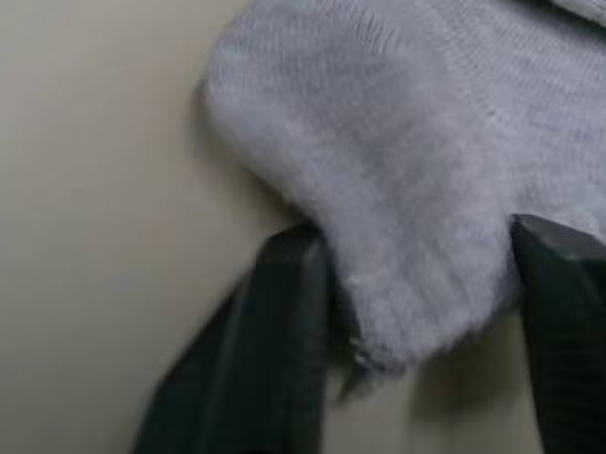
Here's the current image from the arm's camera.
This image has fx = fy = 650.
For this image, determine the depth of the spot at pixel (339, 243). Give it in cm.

8.8

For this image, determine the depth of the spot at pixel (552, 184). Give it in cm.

10.1

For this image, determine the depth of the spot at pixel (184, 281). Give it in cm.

10.0

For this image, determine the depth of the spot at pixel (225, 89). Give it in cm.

9.7

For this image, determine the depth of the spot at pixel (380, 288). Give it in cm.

8.6

